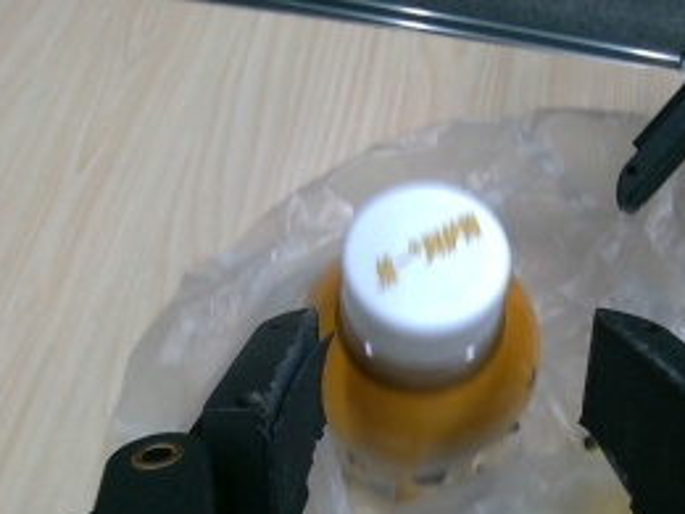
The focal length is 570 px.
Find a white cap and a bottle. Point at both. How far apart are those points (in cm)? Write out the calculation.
White cap: pixel (428, 246), depth: about 9.7 cm
Bottle: pixel (420, 299), depth: about 9.4 cm
Offset across the image: about 0.9 cm
Depth offset = 9.7 - 9.4 = 0.3 cm
Total distance = sqrt(offset across the image^2 + depth offset^2) = sqrt(0.9^2 + 0.3^2) = 0.9 cm
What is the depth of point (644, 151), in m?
0.18
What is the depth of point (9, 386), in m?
0.26
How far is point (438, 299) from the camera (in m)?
0.09
